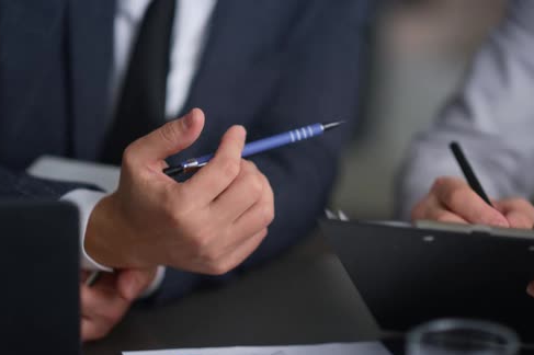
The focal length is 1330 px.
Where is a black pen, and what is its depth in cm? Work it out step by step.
Location: (468, 172)
Endpoints: (451, 141), (491, 206)
Span in the image = √((491 - 451)² + (206 - 141)²) = 76 px
Real span ≈ 5.5 cm
Distance = focal length · real span / span in the image = 1330 · 5.5 / 76 = 96.2 cm
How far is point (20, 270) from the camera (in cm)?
67.6
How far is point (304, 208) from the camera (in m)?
1.12
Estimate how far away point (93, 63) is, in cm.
112.1
